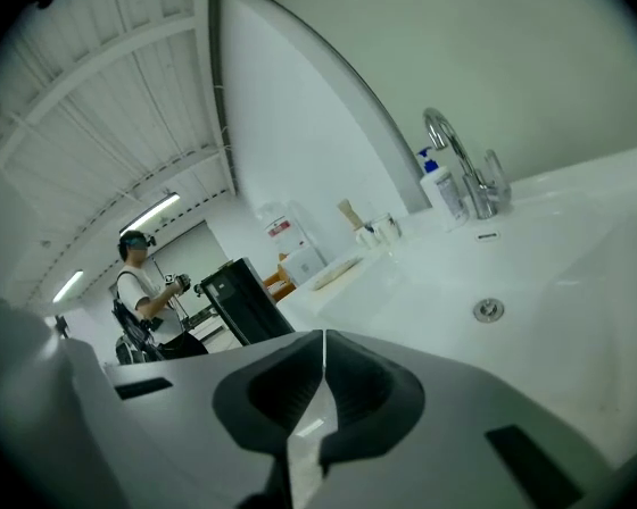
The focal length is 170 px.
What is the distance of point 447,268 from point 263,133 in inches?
55.34

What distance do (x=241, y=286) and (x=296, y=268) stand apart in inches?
17.48

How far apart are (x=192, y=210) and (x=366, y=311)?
14.575ft

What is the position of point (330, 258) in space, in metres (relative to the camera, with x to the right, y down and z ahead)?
(0.098, 0.034, 1.415)

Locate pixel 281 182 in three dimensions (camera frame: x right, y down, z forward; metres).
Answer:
(-0.312, -0.596, 1.343)

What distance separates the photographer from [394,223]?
54.3 cm

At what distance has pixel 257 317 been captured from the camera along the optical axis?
120.9 cm

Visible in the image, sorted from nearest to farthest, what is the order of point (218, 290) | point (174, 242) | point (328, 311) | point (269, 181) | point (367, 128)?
point (328, 311), point (367, 128), point (218, 290), point (269, 181), point (174, 242)

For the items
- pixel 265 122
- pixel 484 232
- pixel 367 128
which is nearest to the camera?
pixel 484 232

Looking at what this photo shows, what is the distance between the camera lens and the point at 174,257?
11.498ft

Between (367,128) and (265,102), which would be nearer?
(367,128)

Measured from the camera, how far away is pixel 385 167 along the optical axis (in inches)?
20.13

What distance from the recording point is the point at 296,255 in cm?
140.9

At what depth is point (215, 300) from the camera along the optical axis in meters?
1.271

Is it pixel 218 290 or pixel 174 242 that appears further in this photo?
pixel 174 242

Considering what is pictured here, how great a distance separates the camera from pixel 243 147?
1.684 meters

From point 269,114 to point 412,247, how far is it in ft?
3.699

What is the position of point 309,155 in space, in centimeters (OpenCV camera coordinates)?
(-5.0, -51.6, 81.0)

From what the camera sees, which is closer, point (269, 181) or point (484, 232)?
point (484, 232)

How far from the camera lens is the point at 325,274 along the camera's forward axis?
24.08 inches

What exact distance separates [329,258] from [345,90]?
1.150m

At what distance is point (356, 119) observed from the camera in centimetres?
48.2

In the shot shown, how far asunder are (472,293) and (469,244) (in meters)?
0.113
